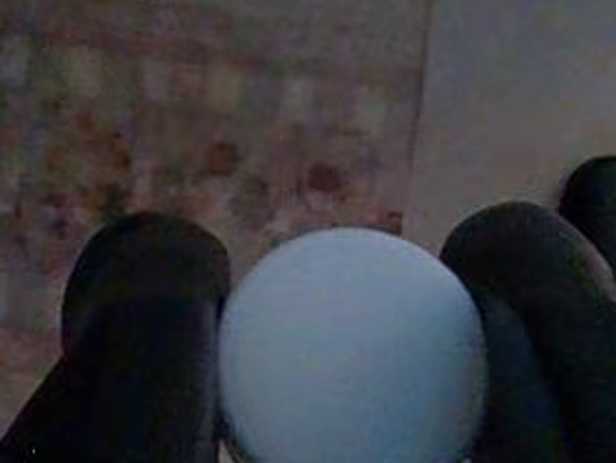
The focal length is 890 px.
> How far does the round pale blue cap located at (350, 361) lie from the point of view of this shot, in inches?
3.3
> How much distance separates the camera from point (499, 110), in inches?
24.6
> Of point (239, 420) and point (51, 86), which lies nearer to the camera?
point (239, 420)
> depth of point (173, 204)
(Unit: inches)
26.0
